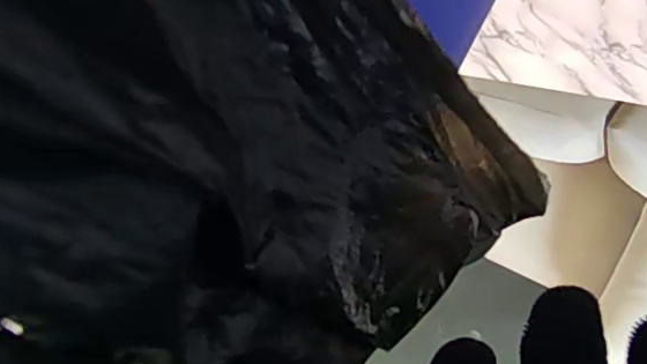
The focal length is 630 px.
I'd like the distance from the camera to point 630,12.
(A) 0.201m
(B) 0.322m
(B) 0.322m
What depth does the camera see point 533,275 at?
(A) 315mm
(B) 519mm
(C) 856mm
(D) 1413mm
(B) 519mm
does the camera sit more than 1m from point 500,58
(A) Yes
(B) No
(B) No
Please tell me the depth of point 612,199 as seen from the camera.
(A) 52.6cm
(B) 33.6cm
(A) 52.6cm
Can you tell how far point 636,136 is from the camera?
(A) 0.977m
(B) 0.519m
(B) 0.519m
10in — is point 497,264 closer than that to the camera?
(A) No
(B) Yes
(A) No
